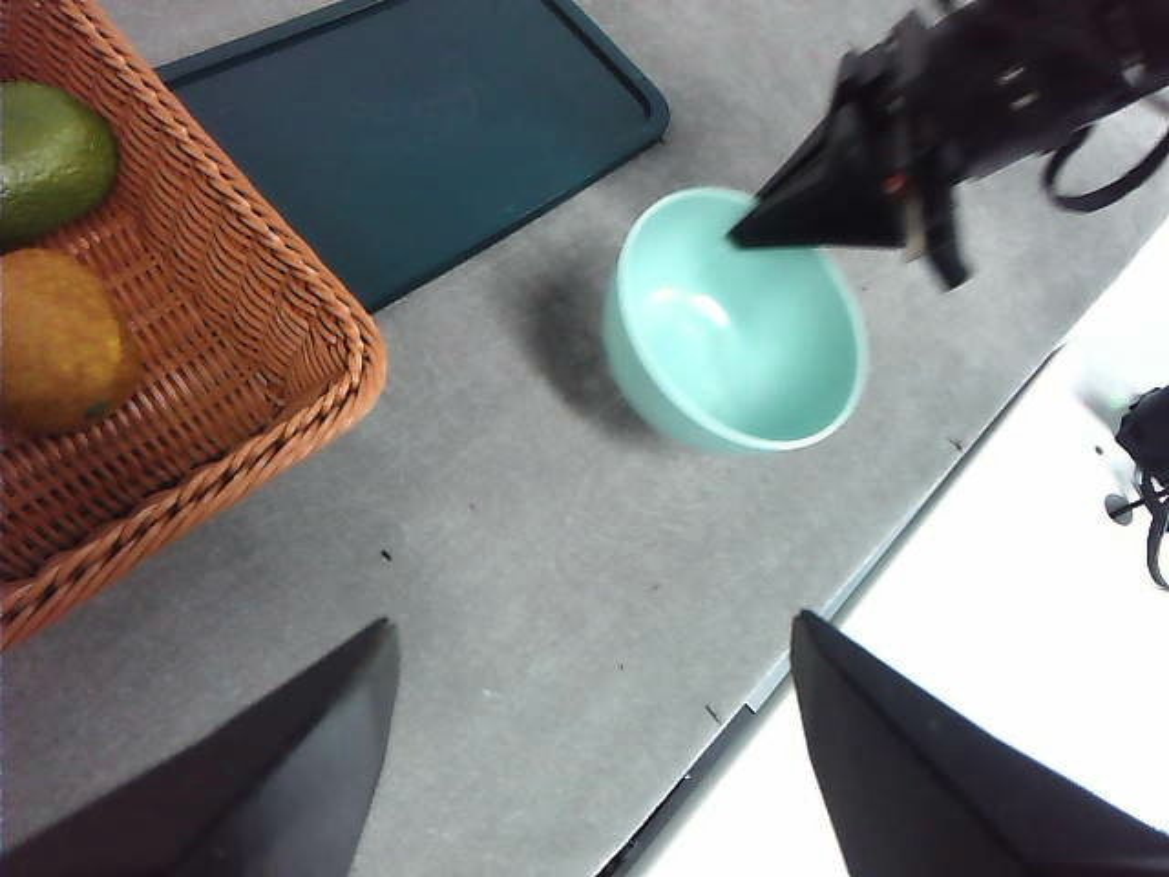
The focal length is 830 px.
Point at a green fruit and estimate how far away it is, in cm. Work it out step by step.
Location: (46, 154)
Opposite edges: (60, 88), (60, 229)
Size in the image = 229 - 88 = 141 px
Actual size ~ 5.5 cm
Distance from the camera = focal length * actual size / size in the image = 830 * 5.5 / 141 = 32.4 cm
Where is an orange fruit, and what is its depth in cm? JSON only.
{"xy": [55, 337], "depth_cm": 29.5}
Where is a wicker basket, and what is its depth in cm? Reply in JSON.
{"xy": [221, 421], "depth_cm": 34.9}
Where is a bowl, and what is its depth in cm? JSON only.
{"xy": [735, 320], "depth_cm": 43.0}
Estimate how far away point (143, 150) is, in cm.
34.5
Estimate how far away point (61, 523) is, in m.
0.317
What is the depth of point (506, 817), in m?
0.328
